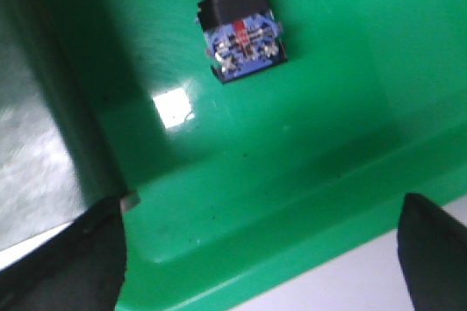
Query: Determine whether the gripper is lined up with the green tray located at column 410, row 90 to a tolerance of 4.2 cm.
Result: nope
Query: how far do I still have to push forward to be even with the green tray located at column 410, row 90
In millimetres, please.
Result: 130 mm
